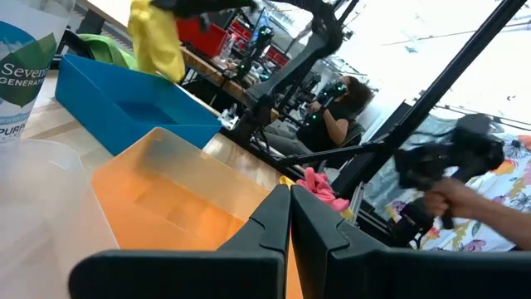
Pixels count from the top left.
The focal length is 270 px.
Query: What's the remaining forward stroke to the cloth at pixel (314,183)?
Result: Roughly 397 millimeters ahead of the tips.
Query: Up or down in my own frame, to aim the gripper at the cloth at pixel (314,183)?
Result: The gripper should go down.
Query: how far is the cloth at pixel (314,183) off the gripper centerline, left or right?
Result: Best guess: 83 millimeters to the right.
